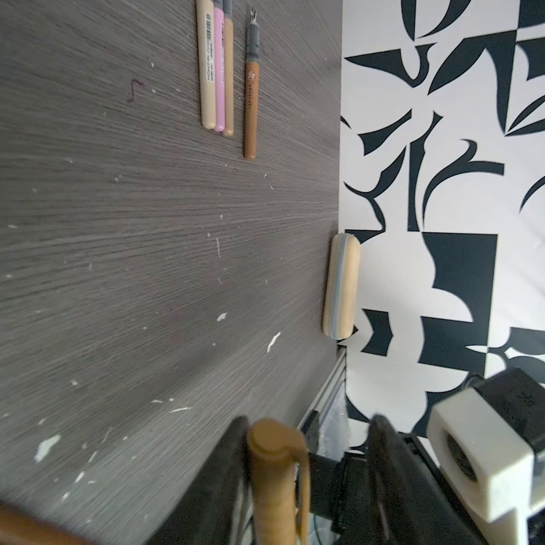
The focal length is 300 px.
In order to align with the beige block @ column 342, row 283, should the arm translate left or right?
Right, that's it.
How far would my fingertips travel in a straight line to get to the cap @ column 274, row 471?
0.6in.
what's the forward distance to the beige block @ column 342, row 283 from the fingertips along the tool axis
15.5in along the approach axis.
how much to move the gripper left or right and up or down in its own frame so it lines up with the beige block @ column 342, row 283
It's 2.6in to the right and 7.2in down in the gripper's frame.
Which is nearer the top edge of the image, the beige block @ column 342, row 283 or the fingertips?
The beige block @ column 342, row 283 is closer to the top edge than the fingertips.
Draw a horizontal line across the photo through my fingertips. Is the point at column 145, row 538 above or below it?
In the photo, the point at column 145, row 538 is below the fingertips.
